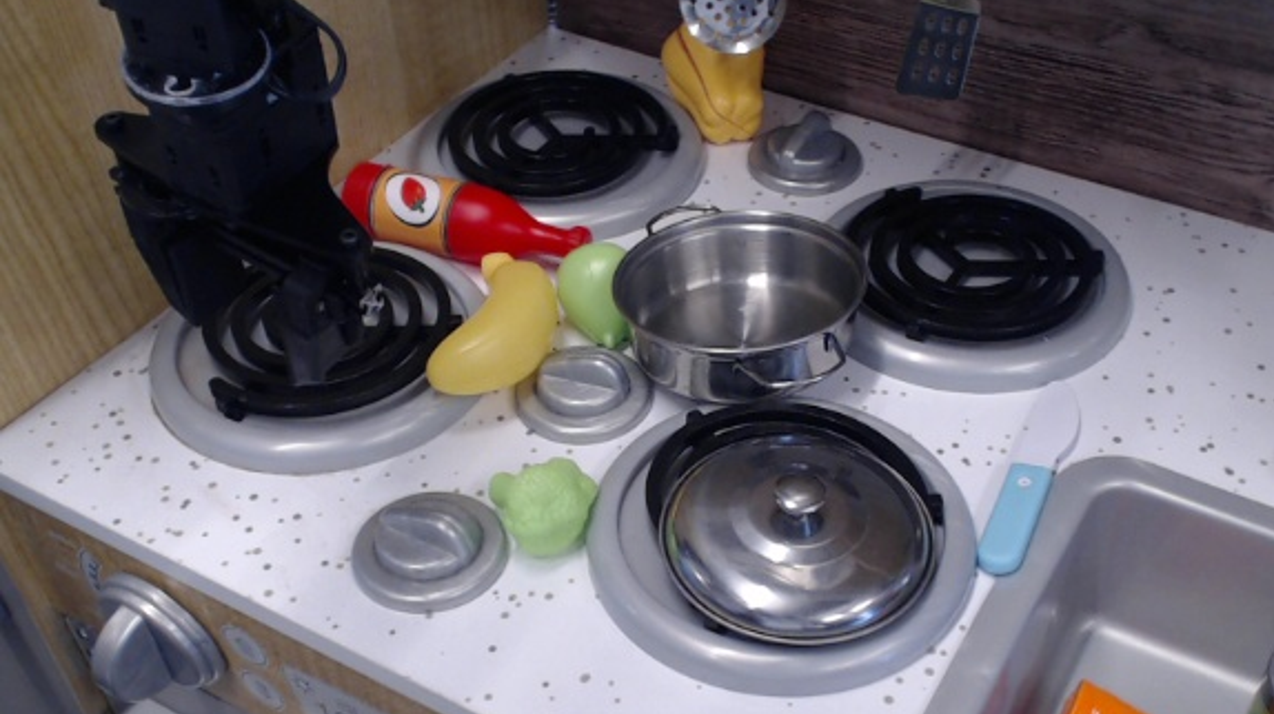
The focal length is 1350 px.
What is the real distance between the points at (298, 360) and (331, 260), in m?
0.044
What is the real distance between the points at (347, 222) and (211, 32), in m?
0.067
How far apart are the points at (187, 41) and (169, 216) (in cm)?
8.8
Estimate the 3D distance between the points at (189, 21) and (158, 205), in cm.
8.9
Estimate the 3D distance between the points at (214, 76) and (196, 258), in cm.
10.0
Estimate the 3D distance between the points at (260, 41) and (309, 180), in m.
0.046
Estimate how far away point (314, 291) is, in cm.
40.5
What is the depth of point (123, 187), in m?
0.423
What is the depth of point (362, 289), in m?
0.410
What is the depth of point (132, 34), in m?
0.356
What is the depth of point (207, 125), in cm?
37.3
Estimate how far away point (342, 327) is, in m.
0.445
